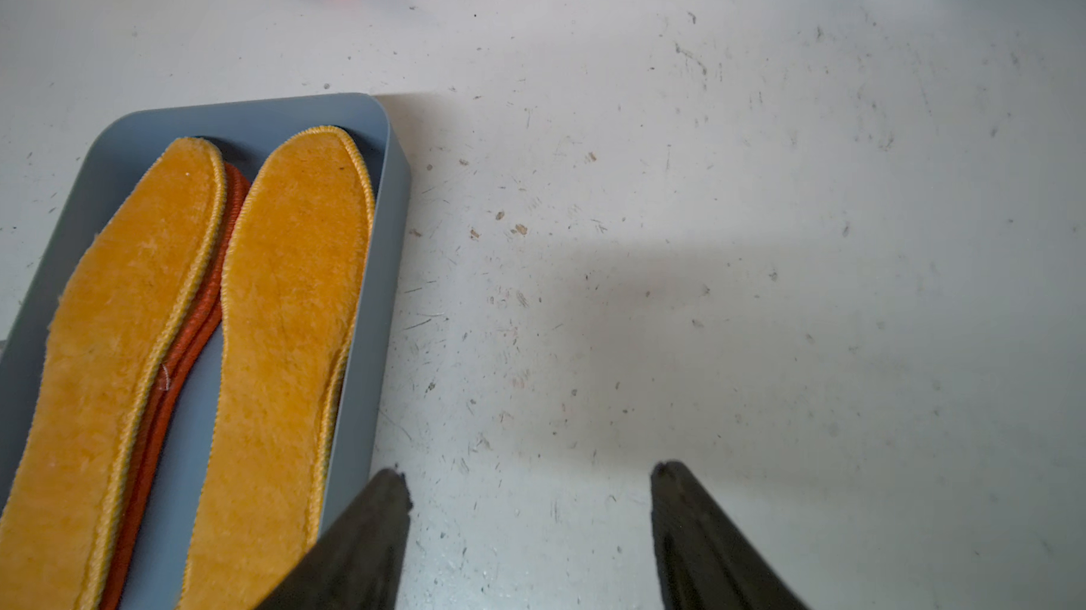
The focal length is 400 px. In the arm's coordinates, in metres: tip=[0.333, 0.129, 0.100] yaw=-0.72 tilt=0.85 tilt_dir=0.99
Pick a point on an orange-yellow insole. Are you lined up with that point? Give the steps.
Orange-yellow insole: at (300, 238)
Where the gripper would land, going straight down: (555, 466)
Gap right in the image: about -0.122 m
Gap up in the image: about 0.095 m
Image right, in the arm's axes = (cos(yaw), sin(yaw)) = (cos(-0.72), sin(-0.72)) = (0.752, -0.659)
Image up, in the arm's axes = (-sin(yaw), cos(yaw)) = (0.659, 0.752)
Move = gap right * image right + gap up * image up = -0.122 * (0.752, -0.659) + 0.095 * (0.659, 0.752) = (-0.029, 0.152) m
Goal = tip + move = (0.333, 0.129) + (-0.029, 0.152) = (0.304, 0.281) m
Length of the move = sqrt((-0.029)^2 + 0.152^2) = 0.155 m
Lined up (within 0.02 m)? 0.155 >= 0.02, so no
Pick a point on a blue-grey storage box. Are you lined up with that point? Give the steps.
Blue-grey storage box: at (248, 127)
Where the gripper would land, going straight down: (555, 466)
Gap right in the image: about -0.175 m
Gap up in the image: about 0.167 m
Image right, in the arm's axes = (cos(yaw), sin(yaw)) = (cos(-0.72), sin(-0.72)) = (0.752, -0.659)
Image up, in the arm's axes = (-sin(yaw), cos(yaw)) = (0.659, 0.752)
Move = gap right * image right + gap up * image up = -0.175 * (0.752, -0.659) + 0.167 * (0.659, 0.752) = (-0.022, 0.241) m
Goal = tip + move = (0.333, 0.129) + (-0.022, 0.241) = (0.311, 0.370) m
Length of the move = sqrt((-0.022)^2 + 0.241^2) = 0.242 m
Lined up (within 0.02 m)? 0.242 >= 0.02, so no
